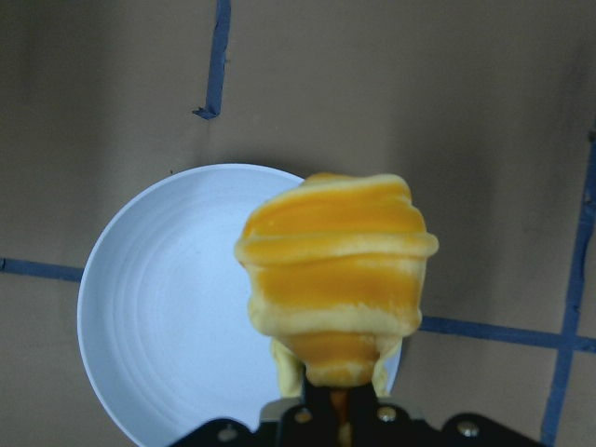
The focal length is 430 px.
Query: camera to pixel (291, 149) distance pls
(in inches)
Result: About 10.2 in.
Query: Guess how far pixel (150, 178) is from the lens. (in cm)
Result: About 26.9 cm.
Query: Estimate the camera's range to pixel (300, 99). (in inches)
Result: About 10.1 in.
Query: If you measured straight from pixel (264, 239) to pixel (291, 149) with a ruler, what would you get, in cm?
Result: About 12.7 cm.
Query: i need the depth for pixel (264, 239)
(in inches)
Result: About 5.6 in.
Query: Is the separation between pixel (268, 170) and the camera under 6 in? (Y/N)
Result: N.
